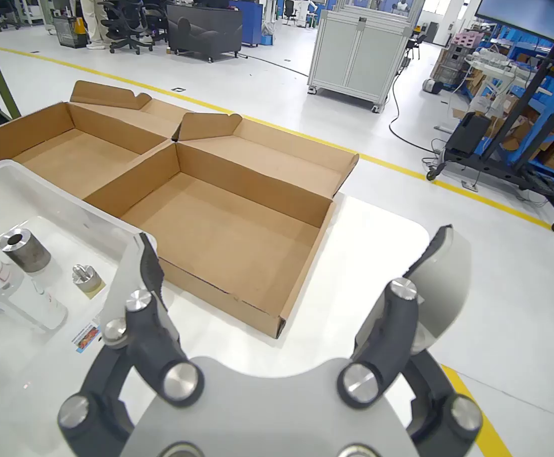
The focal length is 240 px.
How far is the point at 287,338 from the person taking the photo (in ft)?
1.005

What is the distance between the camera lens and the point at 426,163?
1.992 m

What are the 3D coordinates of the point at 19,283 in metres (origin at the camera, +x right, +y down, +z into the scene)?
(-0.252, 0.055, 0.222)

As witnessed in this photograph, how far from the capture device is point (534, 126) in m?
1.693

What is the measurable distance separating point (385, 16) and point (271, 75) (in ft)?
5.260

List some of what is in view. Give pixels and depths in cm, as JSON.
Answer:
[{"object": "small metal nut", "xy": [87, 278], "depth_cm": 28.4}, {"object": "tray", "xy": [44, 189], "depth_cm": 30.9}, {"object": "steel cylinder", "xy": [23, 251], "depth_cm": 29.7}]

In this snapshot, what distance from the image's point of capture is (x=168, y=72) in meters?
2.819

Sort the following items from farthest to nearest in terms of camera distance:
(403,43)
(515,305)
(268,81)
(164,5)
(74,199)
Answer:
(164,5) → (268,81) → (403,43) → (515,305) → (74,199)

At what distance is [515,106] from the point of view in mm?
1461

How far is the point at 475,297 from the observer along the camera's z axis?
3.723 feet

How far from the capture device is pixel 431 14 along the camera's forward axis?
4441 mm

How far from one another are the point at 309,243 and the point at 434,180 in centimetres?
190.5

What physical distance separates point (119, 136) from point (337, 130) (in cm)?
206.5

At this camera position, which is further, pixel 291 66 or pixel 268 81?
pixel 291 66

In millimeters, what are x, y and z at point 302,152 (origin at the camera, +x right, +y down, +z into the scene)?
(59, -190, 594)

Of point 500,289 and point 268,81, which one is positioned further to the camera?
point 268,81

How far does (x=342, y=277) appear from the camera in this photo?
1.236ft

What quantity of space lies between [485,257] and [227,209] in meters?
1.582
